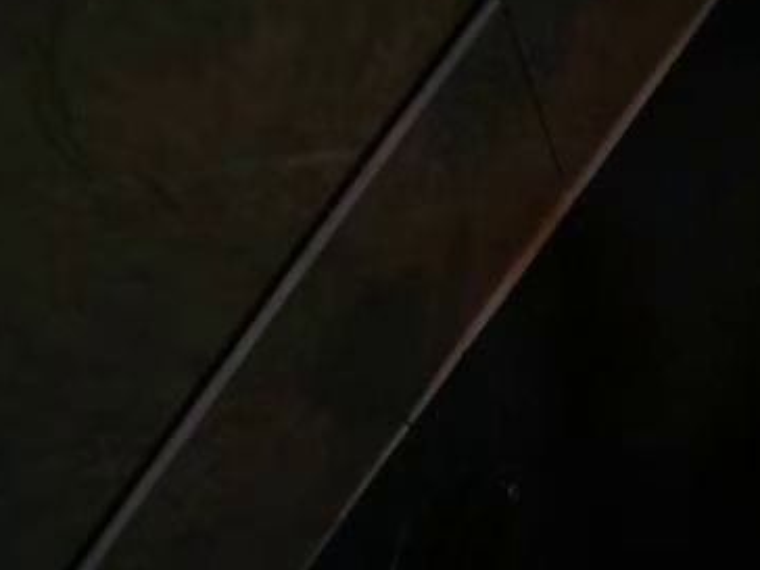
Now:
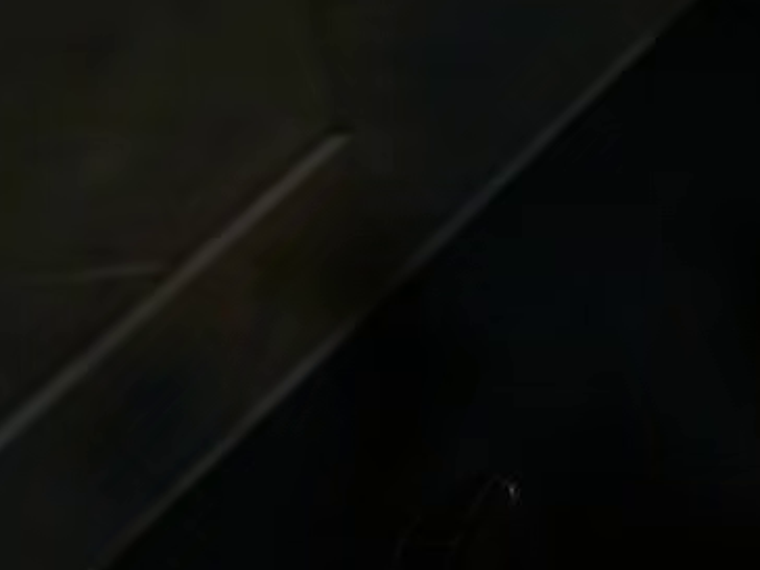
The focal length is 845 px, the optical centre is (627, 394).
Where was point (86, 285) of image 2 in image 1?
[286, 174]
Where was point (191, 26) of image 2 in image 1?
out of view
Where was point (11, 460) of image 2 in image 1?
[258, 365]
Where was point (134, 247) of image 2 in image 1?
[322, 132]
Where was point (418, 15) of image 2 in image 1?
out of view
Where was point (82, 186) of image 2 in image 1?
[261, 61]
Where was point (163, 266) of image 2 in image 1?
[353, 154]
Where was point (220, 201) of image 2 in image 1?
[393, 79]
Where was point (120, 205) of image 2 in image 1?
[300, 83]
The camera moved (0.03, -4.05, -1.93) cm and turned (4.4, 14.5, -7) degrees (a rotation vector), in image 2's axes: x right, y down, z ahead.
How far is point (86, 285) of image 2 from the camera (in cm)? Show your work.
Same point in image 1: (286, 174)
Lens distortion: small
Corrected for the turn = (286, 174) rotated by (-4.4, -14.5, 7) degrees = (45, 157)
Disparity in y = 157 - 285 = -128 px
Pixels from centre = 157 - 394 = -237 px
Depth = (focal length * move down - pixels from centre * move ahead) / disparity = (845 * (-4.05) - (-237) * (-1.93)) / (-128) = (-3422.25 - 457.41) / (-128) = -3879.66 / (-128) = 30.3 cm
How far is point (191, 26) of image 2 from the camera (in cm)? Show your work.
Same point in image 1: out of view, so can't triangulate
Estimated depth: about 24.8 cm
